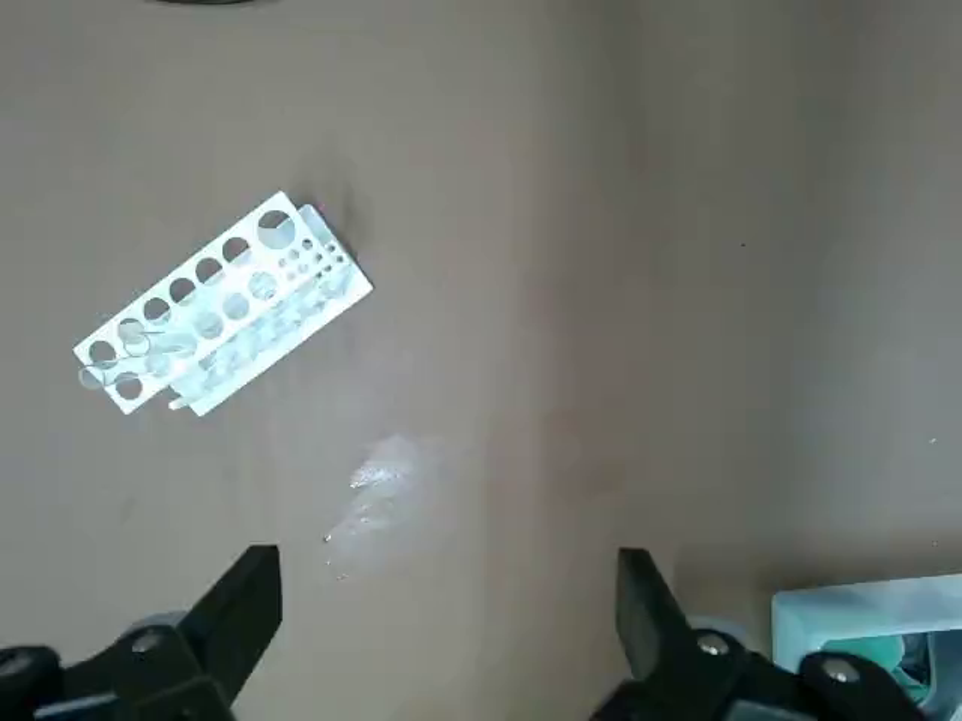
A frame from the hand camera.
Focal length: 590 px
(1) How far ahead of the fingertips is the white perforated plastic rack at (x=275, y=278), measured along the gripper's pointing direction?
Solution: 326 mm.
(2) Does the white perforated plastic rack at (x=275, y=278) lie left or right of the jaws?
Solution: Left.
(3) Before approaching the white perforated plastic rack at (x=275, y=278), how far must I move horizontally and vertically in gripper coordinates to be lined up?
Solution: 166 mm to the left, 83 mm up.
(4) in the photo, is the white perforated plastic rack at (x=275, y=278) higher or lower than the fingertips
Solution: Higher.
